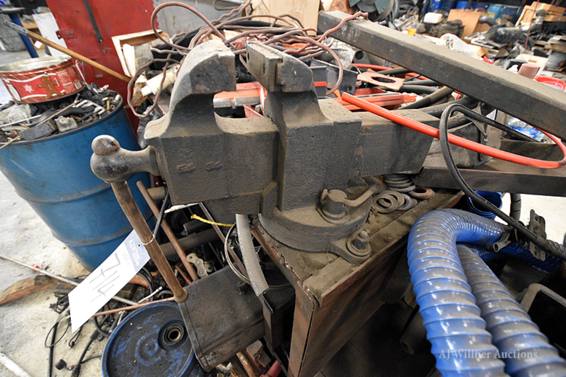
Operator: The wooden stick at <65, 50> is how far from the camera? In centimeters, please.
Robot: 145
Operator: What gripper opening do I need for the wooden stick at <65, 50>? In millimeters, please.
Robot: 27
